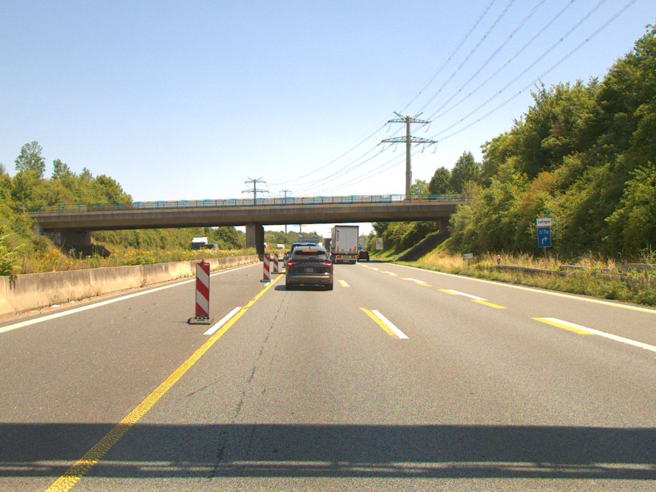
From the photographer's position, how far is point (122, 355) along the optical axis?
10108mm

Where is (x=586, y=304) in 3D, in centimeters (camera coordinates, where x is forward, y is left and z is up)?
(2116, -760, -165)

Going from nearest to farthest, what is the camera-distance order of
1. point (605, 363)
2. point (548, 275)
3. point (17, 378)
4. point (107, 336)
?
point (17, 378), point (605, 363), point (107, 336), point (548, 275)

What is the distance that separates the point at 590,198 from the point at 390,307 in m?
24.7

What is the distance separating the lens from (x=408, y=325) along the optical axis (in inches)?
573

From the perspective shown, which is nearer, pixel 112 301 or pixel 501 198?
pixel 112 301

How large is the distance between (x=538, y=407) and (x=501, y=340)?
17.7 ft

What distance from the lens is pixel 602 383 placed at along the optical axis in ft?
27.7

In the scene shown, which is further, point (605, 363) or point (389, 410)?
point (605, 363)

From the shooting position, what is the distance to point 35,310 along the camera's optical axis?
647 inches

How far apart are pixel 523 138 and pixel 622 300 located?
46.1 m

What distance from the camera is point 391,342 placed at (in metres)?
11.8

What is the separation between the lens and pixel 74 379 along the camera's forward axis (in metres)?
8.31

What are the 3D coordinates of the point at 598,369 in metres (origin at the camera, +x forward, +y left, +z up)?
(9.41, -3.54, -1.54)

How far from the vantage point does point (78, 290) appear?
19999 millimetres

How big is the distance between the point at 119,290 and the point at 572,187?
101ft

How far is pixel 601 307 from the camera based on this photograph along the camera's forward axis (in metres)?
20.0

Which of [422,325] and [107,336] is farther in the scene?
[422,325]

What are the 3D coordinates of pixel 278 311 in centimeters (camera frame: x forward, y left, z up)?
(1784, 124, -156)

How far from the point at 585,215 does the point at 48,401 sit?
119 ft

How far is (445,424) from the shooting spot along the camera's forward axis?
6.29 meters

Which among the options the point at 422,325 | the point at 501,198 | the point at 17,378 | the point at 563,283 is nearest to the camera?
the point at 17,378

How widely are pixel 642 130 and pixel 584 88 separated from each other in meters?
19.2
